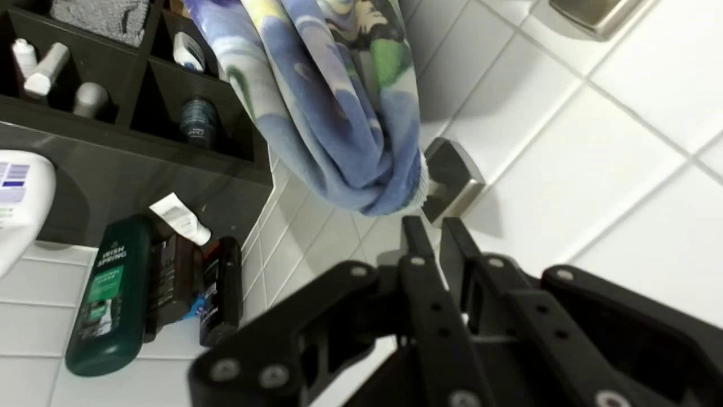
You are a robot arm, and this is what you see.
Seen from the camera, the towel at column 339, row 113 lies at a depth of 28.6 centimetres.
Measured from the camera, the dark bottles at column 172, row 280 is 60.7 centimetres away.
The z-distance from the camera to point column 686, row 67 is 19.4 centimetres.
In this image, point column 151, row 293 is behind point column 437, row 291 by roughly 49.3 centimetres.
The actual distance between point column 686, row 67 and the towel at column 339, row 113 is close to 19.1 centimetres.
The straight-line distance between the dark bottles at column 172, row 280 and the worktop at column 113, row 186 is 15.7 centimetres.
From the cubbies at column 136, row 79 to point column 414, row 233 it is 73.0 centimetres.
